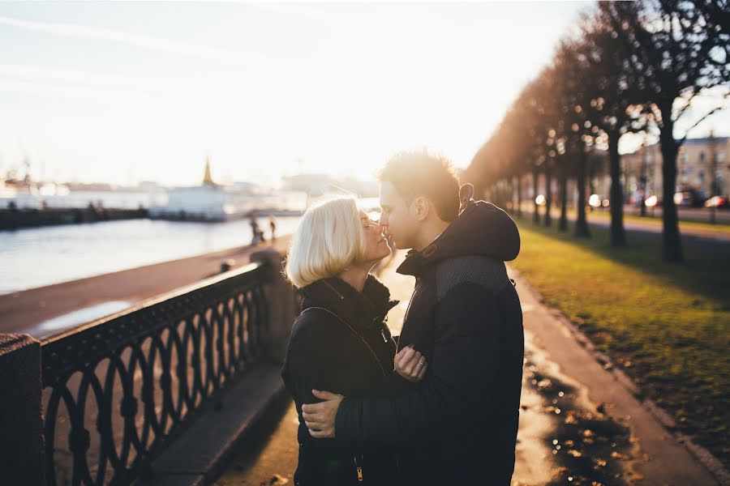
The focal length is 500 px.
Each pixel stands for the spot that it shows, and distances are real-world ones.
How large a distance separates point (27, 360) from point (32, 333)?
10.4 m

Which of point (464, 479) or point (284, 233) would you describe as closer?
point (464, 479)

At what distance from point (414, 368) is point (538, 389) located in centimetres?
497

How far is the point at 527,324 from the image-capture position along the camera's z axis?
379 inches

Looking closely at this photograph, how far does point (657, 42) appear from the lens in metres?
15.7

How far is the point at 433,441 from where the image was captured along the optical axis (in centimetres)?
200

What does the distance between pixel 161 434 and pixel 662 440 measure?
4.65 meters

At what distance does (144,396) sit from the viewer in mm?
4016

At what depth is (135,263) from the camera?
26359 mm

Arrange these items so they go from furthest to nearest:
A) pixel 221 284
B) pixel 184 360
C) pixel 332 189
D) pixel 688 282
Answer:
1. pixel 688 282
2. pixel 221 284
3. pixel 184 360
4. pixel 332 189

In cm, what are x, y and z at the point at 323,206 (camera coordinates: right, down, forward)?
(-19, -17, 234)

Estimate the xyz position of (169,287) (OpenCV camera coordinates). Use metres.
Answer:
(-6.21, 1.41, 16.03)

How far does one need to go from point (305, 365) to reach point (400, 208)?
772 mm

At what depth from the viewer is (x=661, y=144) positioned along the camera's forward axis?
18.2 m

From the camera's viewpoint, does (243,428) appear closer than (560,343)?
Yes

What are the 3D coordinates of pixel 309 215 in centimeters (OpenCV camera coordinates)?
(-26, -13, 235)

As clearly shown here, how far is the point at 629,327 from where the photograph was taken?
911cm

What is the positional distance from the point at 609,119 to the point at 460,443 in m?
26.3

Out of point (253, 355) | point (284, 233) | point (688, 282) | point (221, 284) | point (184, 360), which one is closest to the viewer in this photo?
point (184, 360)

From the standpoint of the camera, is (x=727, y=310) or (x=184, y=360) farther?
(x=727, y=310)

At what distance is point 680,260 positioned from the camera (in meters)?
17.1

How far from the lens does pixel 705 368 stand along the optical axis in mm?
6852

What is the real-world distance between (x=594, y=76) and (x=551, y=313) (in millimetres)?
15091
